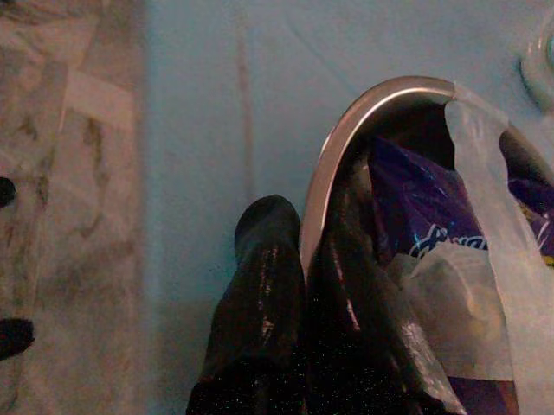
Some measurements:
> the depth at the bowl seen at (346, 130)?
Around 103 mm.
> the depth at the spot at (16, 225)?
Around 696 mm.
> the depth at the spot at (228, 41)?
Around 137 mm.
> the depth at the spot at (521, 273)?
Around 99 mm.
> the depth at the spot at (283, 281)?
Around 62 mm.
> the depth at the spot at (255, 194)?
Around 116 mm.
